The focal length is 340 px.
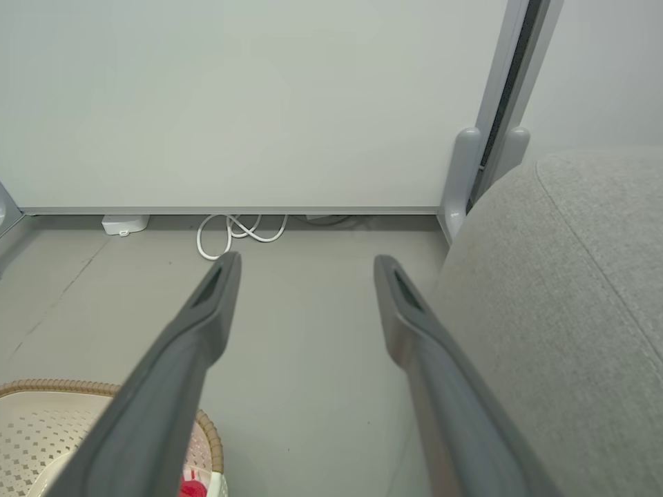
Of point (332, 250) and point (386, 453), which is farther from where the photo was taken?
point (332, 250)

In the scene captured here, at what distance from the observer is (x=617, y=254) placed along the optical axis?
20.8cm

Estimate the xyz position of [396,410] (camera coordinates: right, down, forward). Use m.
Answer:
(0.089, 0.224, 0.473)

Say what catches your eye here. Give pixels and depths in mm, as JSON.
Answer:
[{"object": "seat", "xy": [615, 310], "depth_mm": 188}]

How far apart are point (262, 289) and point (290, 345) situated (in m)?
0.133

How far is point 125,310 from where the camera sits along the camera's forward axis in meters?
0.589

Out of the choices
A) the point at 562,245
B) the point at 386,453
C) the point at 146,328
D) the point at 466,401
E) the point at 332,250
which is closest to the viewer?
the point at 466,401

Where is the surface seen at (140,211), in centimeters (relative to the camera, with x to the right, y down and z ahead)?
(-41.2, -8.0, 69.7)

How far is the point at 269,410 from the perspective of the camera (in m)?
0.469

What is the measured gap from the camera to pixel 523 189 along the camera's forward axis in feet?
0.978

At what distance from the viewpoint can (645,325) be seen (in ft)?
0.573

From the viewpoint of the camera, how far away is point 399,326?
0.081 m

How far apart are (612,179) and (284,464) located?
45.2 centimetres

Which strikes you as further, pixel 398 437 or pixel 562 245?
pixel 398 437

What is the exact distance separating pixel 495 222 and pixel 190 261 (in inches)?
22.70

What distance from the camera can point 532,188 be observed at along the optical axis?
28.9 centimetres

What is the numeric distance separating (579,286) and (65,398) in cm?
46.7

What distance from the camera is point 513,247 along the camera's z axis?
271 millimetres
